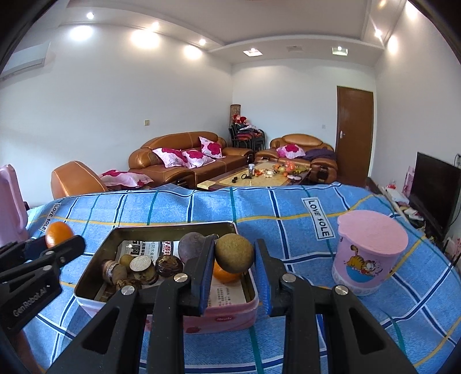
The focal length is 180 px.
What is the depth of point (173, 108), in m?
2.677
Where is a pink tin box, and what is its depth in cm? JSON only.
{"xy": [221, 318], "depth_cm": 13.1}
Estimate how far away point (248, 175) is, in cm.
174.0
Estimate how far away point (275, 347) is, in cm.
11.9
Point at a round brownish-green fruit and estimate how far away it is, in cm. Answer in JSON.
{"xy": [234, 253], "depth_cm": 10.8}
